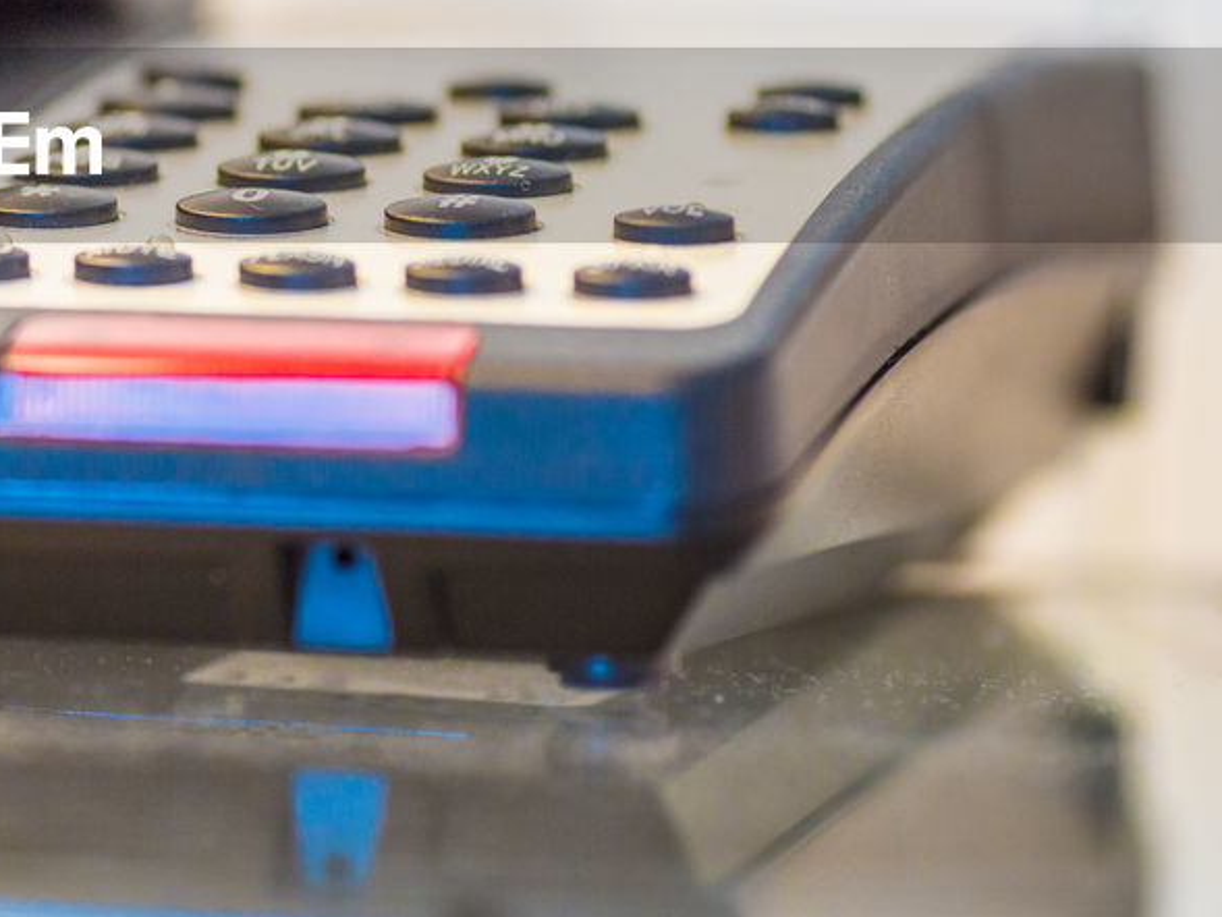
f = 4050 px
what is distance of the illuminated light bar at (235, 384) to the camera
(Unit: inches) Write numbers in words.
Fourteen inches.
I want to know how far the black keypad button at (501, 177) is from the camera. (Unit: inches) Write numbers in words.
Sixteen inches.
